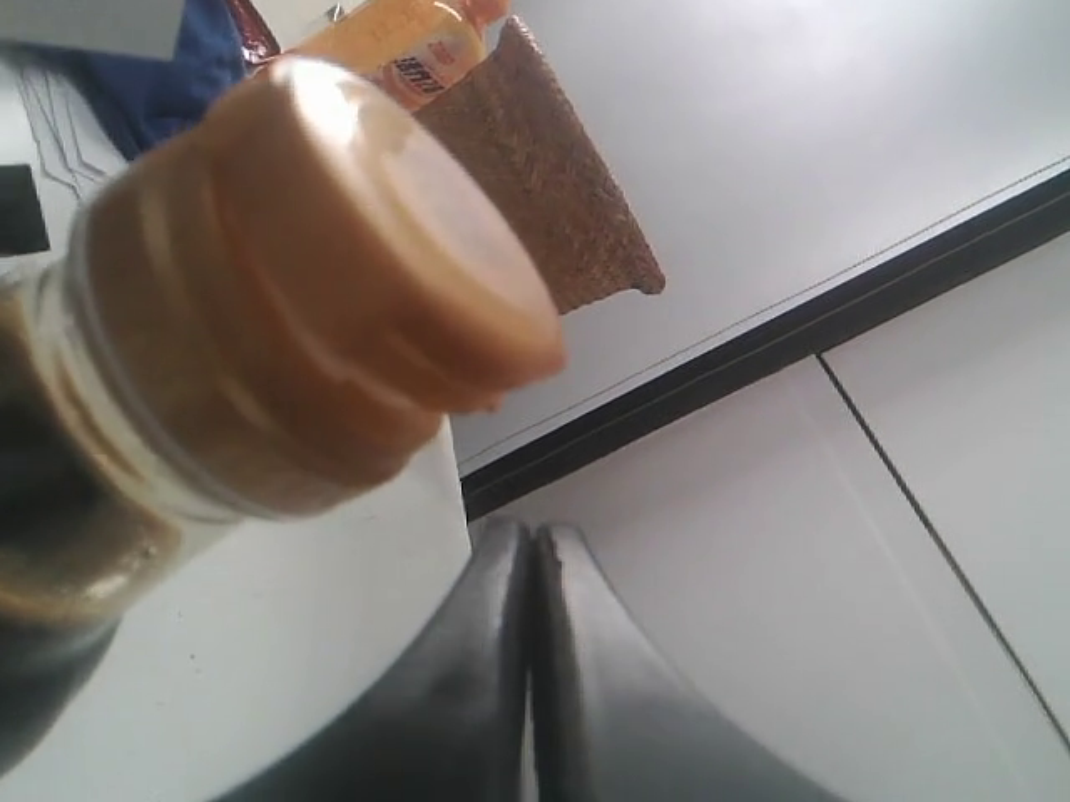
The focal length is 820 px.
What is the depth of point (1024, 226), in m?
1.049
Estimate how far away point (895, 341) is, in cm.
111.7
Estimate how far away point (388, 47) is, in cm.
72.5
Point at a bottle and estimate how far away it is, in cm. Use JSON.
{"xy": [264, 316], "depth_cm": 7.0}
